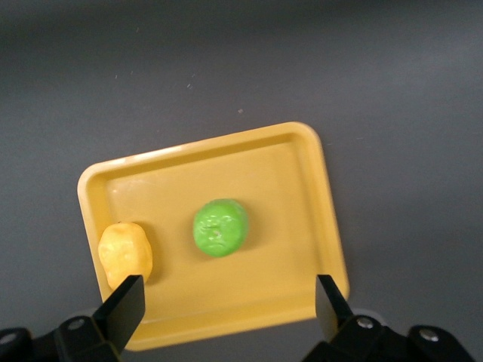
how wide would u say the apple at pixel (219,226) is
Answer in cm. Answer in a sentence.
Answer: A grasp on the apple at pixel (219,226) requires a jaw opening of about 6.8 centimetres.
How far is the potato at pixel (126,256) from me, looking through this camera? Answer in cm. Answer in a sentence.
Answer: The estimated depth of the potato at pixel (126,256) from the camera is 35.3 centimetres.
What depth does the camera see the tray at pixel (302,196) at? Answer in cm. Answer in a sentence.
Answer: The picture puts the tray at pixel (302,196) at a depth of 40.6 centimetres.
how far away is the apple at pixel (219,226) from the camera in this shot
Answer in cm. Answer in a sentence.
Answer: The distance from the camera to the apple at pixel (219,226) is 34.5 centimetres.
